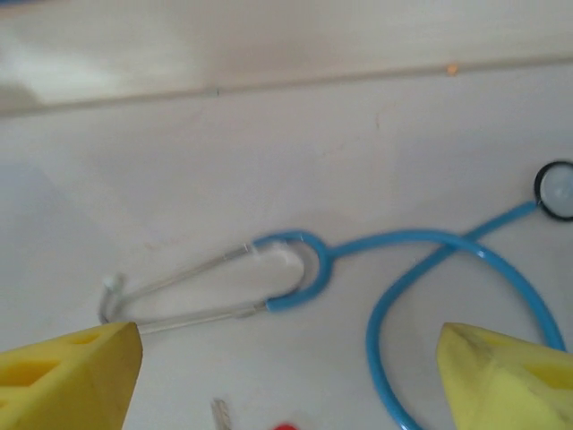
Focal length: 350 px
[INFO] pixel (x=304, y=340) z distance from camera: 0.238 metres
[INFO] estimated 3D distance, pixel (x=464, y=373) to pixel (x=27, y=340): 0.321 metres
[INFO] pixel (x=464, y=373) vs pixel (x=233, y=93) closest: pixel (x=464, y=373)
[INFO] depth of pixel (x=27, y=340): 0.277 metres
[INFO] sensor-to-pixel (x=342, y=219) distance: 0.297 metres
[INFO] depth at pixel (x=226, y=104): 0.439 metres
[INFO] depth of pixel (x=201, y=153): 0.386 metres
